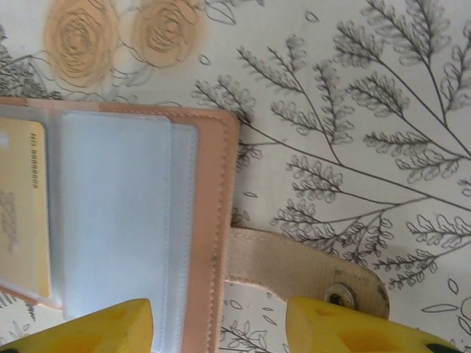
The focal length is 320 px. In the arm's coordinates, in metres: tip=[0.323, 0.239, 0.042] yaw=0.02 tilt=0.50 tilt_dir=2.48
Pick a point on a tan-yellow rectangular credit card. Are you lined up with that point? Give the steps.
Tan-yellow rectangular credit card: at (5, 148)
Spot straight below the gripper: (244, 282)
Error right in the image ≈ -0.117 m
Error up in the image ≈ 0.050 m
Image right, in the arm's axes = (cos(yaw), sin(yaw)) = (cos(0.02), sin(0.02)) = (1.000, 0.020)
Image up, in the arm's axes = (-sin(yaw), cos(yaw)) = (-0.020, 1.000)
Move = error right × image right + error up × image up = -0.117 × (1.000, 0.020) + 0.050 × (-0.020, 1.000) = (-0.118, 0.048) m
Target = tip + move = (0.323, 0.239) + (-0.118, 0.048) = (0.205, 0.287) m
Distance to move = √((-0.118)² + 0.048²) = 0.127 m
Lined up (within 0.02 m)? 0.127 ≥ 0.02, so no
